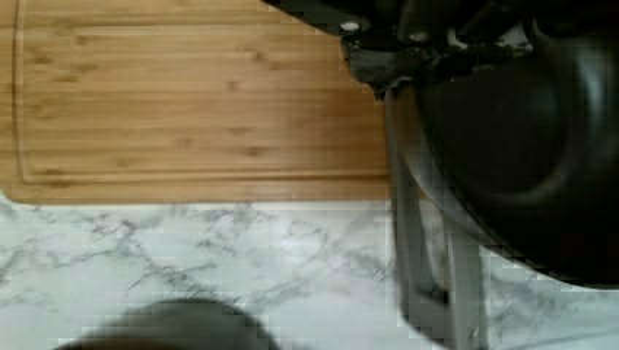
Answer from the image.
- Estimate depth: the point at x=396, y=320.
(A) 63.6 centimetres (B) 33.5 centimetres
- (B)
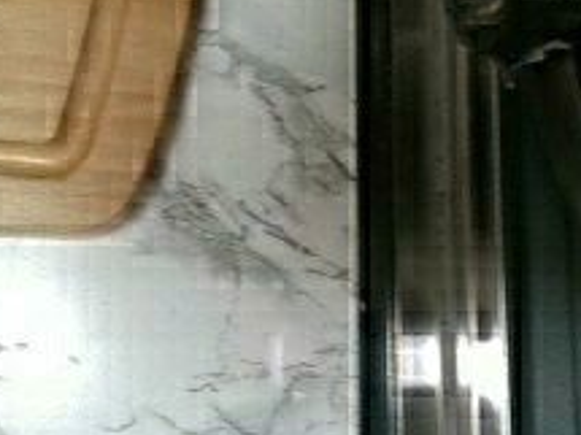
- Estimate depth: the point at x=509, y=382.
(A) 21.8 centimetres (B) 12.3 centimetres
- (A)
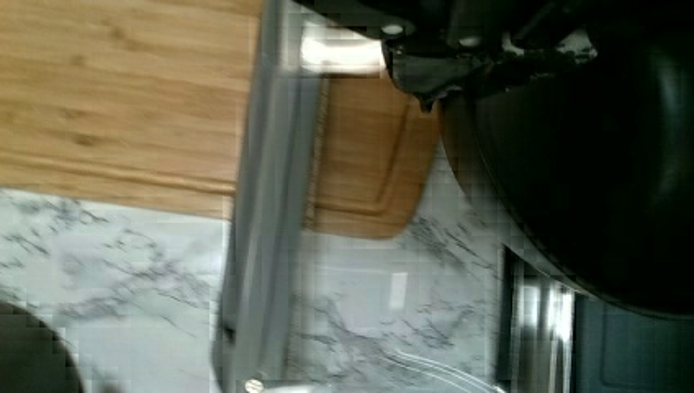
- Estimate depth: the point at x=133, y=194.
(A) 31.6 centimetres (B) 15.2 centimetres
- (A)
